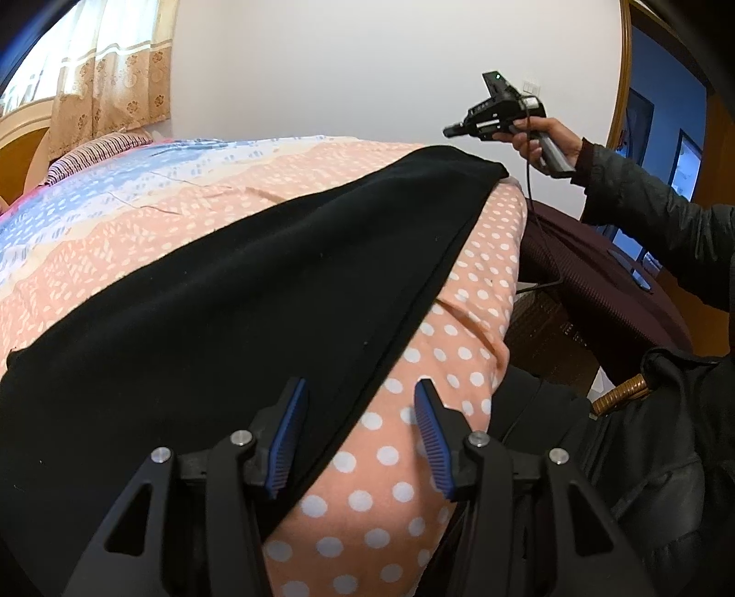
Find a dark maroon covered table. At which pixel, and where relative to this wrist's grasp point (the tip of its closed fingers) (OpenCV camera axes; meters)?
(597, 285), offset (0.366, -0.080, 0.184)

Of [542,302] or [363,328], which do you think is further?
[542,302]

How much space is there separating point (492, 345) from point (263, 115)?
191.7 cm

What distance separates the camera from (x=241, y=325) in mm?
131

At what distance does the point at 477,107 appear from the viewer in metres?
0.323

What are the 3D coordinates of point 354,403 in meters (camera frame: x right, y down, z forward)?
(-0.002, 0.041, 0.126)

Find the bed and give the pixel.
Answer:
(478,257)

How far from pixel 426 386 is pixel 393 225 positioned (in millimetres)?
151

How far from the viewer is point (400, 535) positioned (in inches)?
3.54

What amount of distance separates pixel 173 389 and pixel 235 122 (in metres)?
2.129

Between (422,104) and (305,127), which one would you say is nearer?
(422,104)

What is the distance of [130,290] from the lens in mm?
120

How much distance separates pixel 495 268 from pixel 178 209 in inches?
14.07

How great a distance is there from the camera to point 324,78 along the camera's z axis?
111.1 cm

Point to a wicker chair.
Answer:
(620,391)

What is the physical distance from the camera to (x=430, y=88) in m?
0.938

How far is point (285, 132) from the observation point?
4.713ft

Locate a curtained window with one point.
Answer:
(92, 60)

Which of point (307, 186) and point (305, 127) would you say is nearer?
point (307, 186)

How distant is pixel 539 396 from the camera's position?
0.773 feet

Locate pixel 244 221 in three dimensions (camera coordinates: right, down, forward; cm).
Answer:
(-8.4, -6.8, 18.6)
